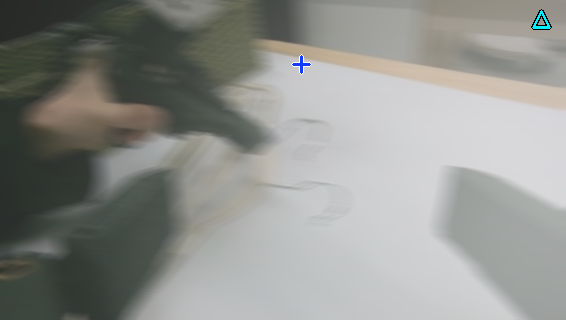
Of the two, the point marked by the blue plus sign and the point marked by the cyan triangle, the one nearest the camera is the point marked by the blue plus sign.
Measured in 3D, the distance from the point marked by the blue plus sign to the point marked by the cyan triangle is 112.5 cm.
